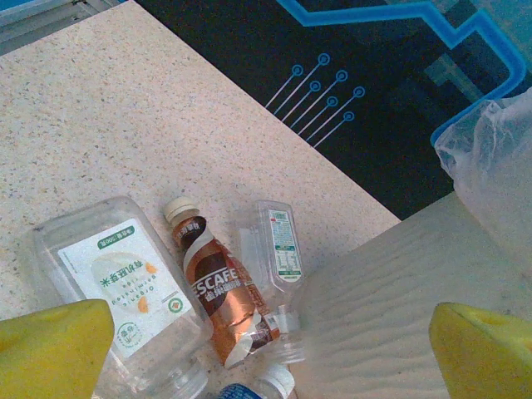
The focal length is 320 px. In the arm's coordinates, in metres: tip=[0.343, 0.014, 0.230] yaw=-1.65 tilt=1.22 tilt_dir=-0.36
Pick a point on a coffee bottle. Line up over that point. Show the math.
Coffee bottle: at (220, 291)
Spot straight below the gripper: (111, 383)
Gap right in the image ≈ 0.067 m
Gap up in the image ≈ 0.076 m
Image right, in the arm's axes = (cos(yaw), sin(yaw)) = (cos(-1.65), sin(-1.65)) = (-0.079, -0.997)
Image up, in the arm's axes = (-sin(yaw), cos(yaw)) = (0.997, -0.079)
Move = gap right × image right + gap up × image up = 0.067 × (-0.079, -0.997) + 0.076 × (0.997, -0.079) = (0.070, -0.073) m
Goal = tip + move = (0.343, 0.014) + (0.070, -0.073) = (0.413, -0.059) m
Length of the move = √(0.070² + (-0.073)²) = 0.101 m
Lined up before the move (within 0.02 m)? 0.101 ≥ 0.02, so no
